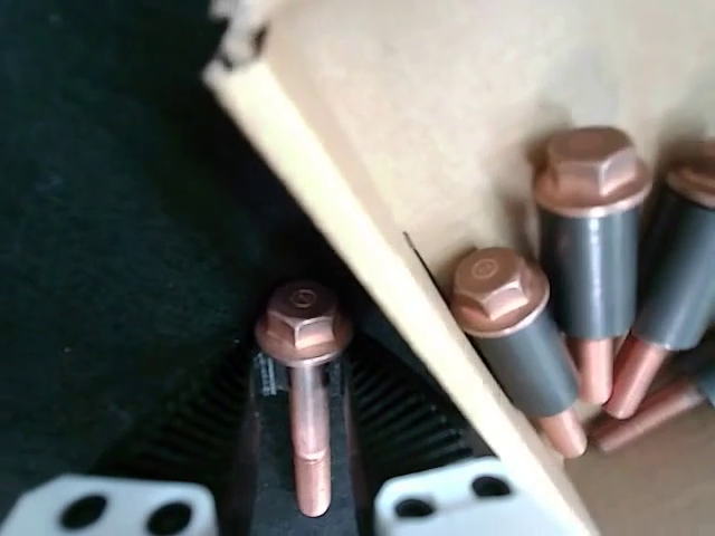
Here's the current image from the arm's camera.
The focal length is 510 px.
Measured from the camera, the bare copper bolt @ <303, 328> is 102 mm away.
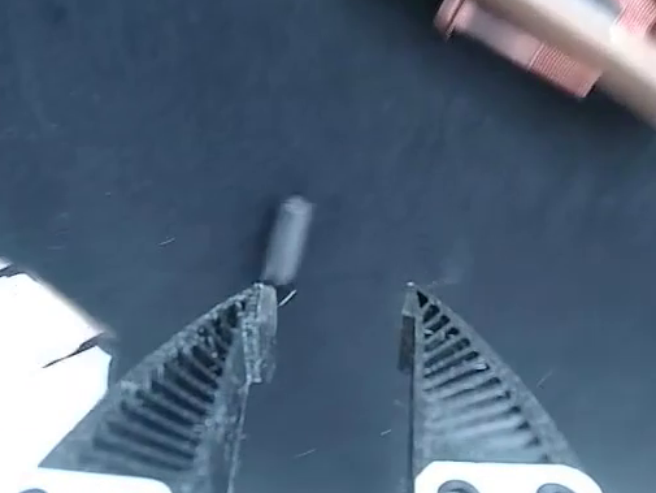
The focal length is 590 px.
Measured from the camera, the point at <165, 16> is 261 mm away.
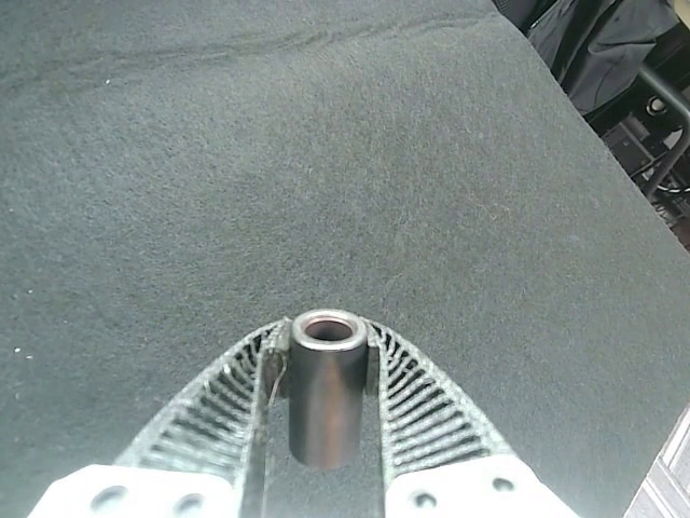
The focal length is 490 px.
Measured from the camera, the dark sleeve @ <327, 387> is 119 mm away.
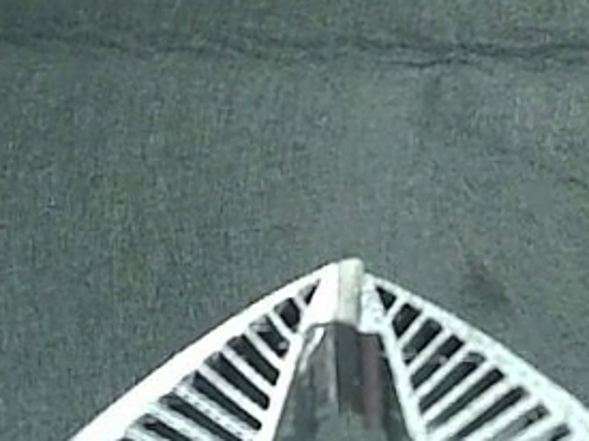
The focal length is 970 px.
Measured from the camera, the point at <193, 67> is 415 mm away.
